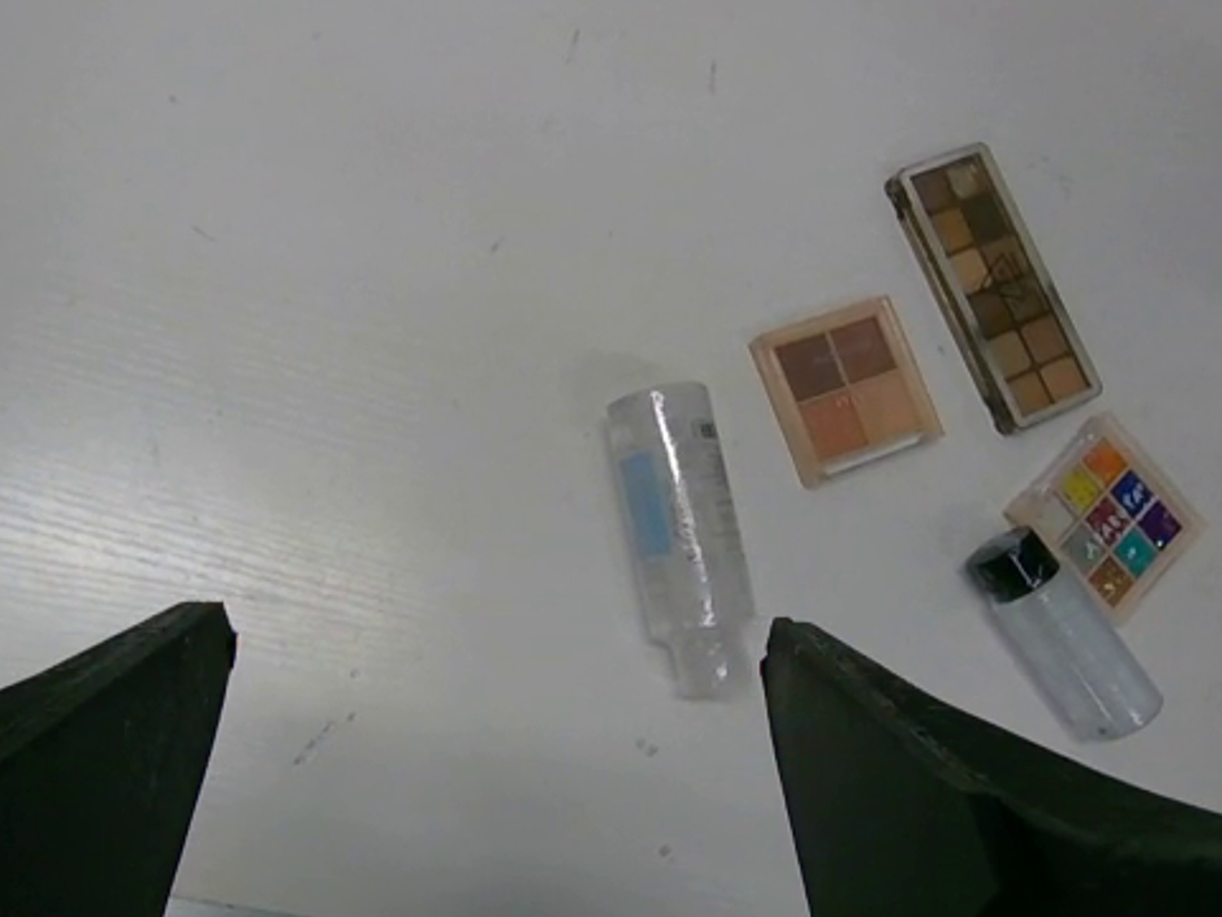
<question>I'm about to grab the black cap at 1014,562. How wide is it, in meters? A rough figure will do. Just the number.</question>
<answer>0.03</answer>
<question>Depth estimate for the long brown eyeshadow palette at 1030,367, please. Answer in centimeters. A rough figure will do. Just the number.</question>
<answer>45</answer>
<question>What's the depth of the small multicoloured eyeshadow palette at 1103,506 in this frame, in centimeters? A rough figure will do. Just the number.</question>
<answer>45</answer>
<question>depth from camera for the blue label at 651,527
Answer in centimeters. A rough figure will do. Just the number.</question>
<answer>38</answer>
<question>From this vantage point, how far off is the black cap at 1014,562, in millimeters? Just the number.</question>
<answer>406</answer>
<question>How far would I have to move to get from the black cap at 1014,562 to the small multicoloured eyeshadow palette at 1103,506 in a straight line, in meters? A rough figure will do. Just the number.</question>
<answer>0.08</answer>
